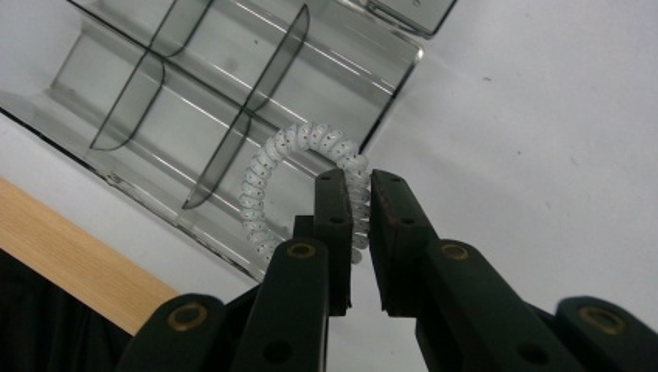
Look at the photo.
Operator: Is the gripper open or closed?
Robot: Nearly closed
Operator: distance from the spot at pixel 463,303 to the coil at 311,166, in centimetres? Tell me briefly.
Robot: The Euclidean distance from the spot at pixel 463,303 to the coil at 311,166 measures 14.0 centimeters.
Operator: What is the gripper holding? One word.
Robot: Coil
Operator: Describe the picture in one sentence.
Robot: A black two-fingered gripper has a clear coiled ring between its jaws, above a transparent divided tray on a white surface.
